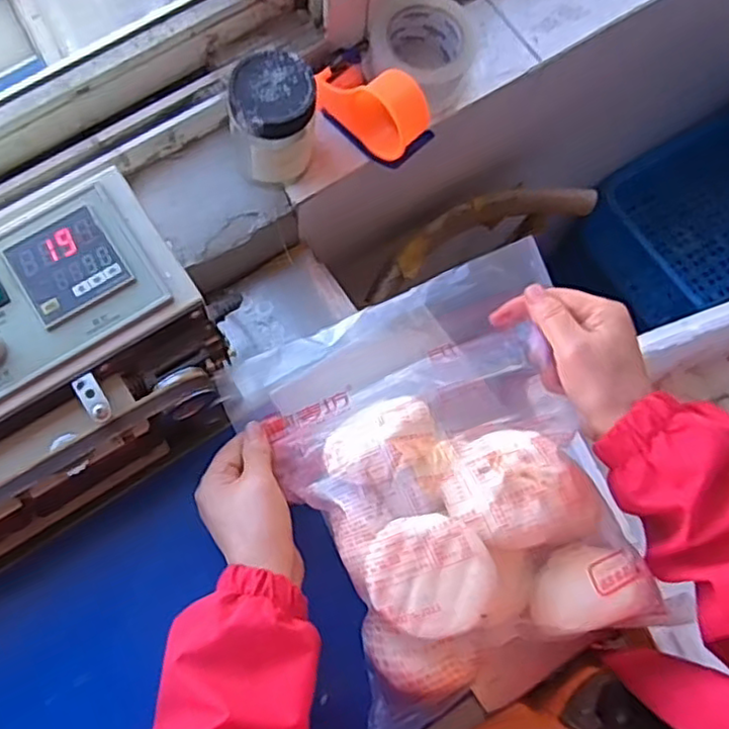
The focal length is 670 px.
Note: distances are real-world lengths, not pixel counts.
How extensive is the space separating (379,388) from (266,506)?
0.416 ft

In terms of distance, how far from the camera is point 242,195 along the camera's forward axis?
728 mm

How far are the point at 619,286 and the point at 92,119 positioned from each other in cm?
106.1

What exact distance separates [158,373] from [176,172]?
0.328 metres

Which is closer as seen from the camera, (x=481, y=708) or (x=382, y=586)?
(x=382, y=586)

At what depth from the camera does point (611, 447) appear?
45.4cm

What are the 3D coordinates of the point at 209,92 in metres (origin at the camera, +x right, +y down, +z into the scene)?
(-0.170, -0.288, 0.734)

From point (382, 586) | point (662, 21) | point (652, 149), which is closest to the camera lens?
point (382, 586)

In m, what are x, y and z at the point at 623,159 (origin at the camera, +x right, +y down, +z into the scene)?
(0.529, -0.420, 1.529)

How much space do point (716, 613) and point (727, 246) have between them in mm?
1241

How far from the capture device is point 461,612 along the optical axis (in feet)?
1.330

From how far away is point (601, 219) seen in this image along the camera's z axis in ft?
4.443

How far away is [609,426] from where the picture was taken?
0.453m

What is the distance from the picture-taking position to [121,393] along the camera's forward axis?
18.54 inches

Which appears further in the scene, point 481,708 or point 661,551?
point 481,708

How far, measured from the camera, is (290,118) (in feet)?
2.125

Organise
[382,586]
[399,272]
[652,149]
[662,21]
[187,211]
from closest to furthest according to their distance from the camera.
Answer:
[382,586] → [187,211] → [399,272] → [662,21] → [652,149]

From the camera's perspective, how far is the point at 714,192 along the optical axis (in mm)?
1498

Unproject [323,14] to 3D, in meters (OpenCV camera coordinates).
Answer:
(-0.050, -0.367, 0.750)

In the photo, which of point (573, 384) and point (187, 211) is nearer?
point (573, 384)

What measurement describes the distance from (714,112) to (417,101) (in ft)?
3.349

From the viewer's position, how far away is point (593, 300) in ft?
1.577

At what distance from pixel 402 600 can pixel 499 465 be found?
0.104m
